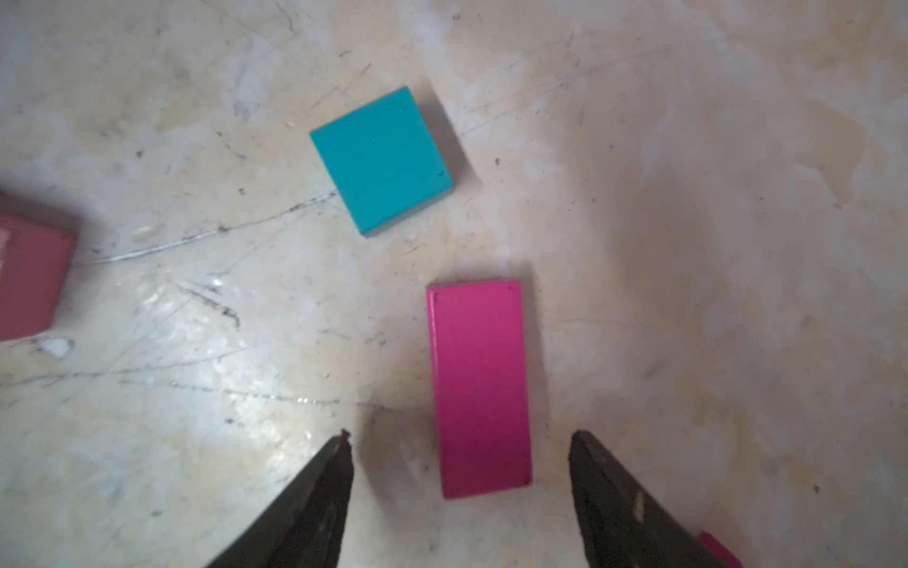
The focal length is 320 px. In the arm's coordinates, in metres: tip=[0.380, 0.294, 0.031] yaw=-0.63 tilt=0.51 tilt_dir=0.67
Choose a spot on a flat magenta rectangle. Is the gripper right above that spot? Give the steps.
Flat magenta rectangle: pixel (480, 387)
Spot straight below the gripper: (457, 462)
Offset right in the picture ≈ 0.007 m
Offset up in the picture ≈ 0.021 m
Picture right, in the arm's axes = (cos(yaw), sin(yaw)) = (cos(-0.63), sin(-0.63)) = (0.808, -0.589)
Picture up, in the arm's axes = (-sin(yaw), cos(yaw)) = (0.589, 0.808)
Move = offset right · picture right + offset up · picture up = 0.007 · (0.808, -0.589) + 0.021 · (0.589, 0.808) = (0.018, 0.013) m
Goal = tip + move = (0.380, 0.294) + (0.018, 0.013) = (0.398, 0.307) m
Distance to move = √(0.018² + 0.013²) = 0.022 m
Lined up (within 0.02 m)? 0.022 ≥ 0.02, so no
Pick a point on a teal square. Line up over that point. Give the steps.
Teal square: pixel (381, 160)
Spot straight below the gripper: (457, 462)
Offset right in the picture ≈ -0.023 m
Offset up in the picture ≈ 0.082 m
Picture right, in the arm's axes = (cos(yaw), sin(yaw)) = (cos(-0.63), sin(-0.63)) = (0.808, -0.589)
Picture up, in the arm's axes = (-sin(yaw), cos(yaw)) = (0.589, 0.808)
Move = offset right · picture right + offset up · picture up = -0.023 · (0.808, -0.589) + 0.082 · (0.589, 0.808) = (0.030, 0.080) m
Goal = tip + move = (0.380, 0.294) + (0.030, 0.080) = (0.410, 0.374) m
Distance to move = √(0.030² + 0.080²) = 0.085 m
Already lined up (within 0.02 m)? 0.085 ≥ 0.02, so no
